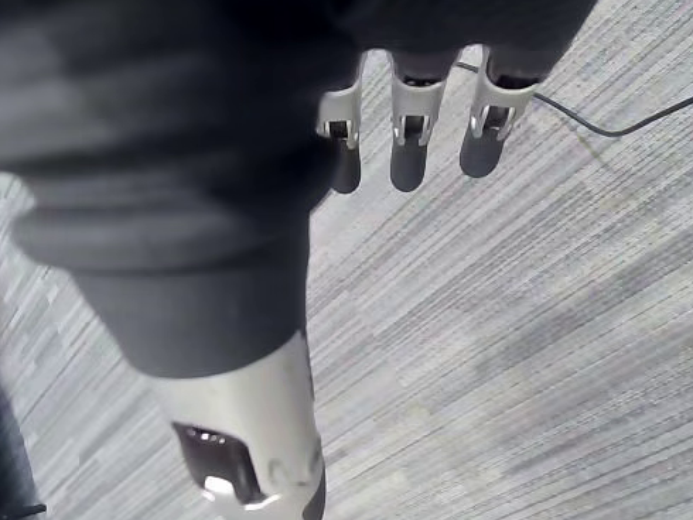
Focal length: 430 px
Point <334, 399> vs point <480, 277>: is the first one farther from the camera?
yes
Straight-line distance, point <334, 399> to point <512, 161>?
45.5 cm
Please tell me whether point <409, 421> or point <344, 223> is farther from the camera.
point <344, 223>
What depth does the camera see point <512, 161> at?
59.0 cm
Next, the distance between point <344, 223> and point <61, 431>.
116.7 cm
